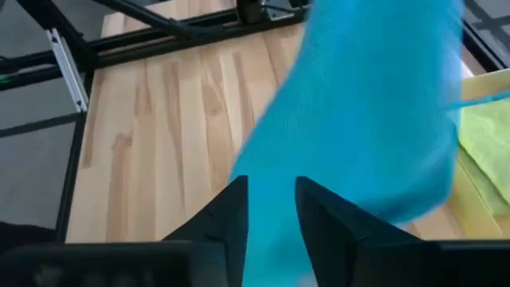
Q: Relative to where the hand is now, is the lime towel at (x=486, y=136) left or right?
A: Right.
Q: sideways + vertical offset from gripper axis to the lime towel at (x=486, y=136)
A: Right by 28.9 cm and down by 5.4 cm.
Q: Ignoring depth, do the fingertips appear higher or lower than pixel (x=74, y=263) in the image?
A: Higher.
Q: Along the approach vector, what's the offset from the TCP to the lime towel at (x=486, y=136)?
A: 21.9 cm.
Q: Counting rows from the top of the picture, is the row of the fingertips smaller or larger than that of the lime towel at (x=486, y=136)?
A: Larger.
